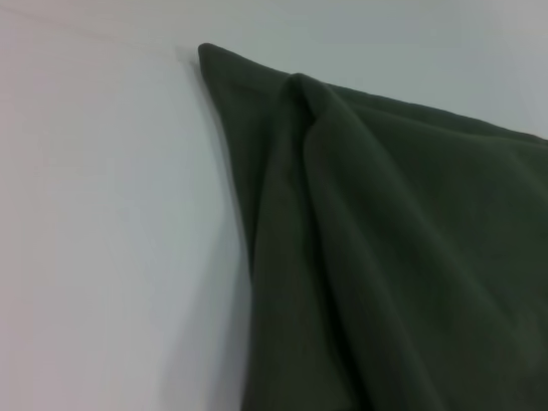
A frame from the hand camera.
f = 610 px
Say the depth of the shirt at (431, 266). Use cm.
27.8 cm
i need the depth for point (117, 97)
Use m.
0.263 m
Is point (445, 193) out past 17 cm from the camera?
yes
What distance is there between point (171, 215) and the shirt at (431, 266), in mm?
122 mm
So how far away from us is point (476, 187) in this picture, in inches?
13.2 in
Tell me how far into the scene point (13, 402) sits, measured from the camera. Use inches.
6.7 in
